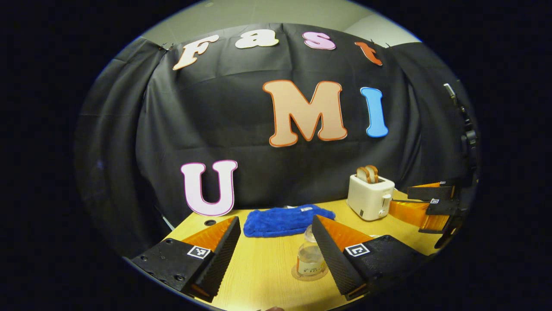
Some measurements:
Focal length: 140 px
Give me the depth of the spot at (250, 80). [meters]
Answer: 0.496 meters
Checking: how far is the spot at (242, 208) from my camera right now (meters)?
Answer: 0.614 meters
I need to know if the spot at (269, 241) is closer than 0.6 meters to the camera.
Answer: yes
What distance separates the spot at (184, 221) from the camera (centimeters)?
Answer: 44.7 centimeters
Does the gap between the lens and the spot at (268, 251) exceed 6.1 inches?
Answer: yes
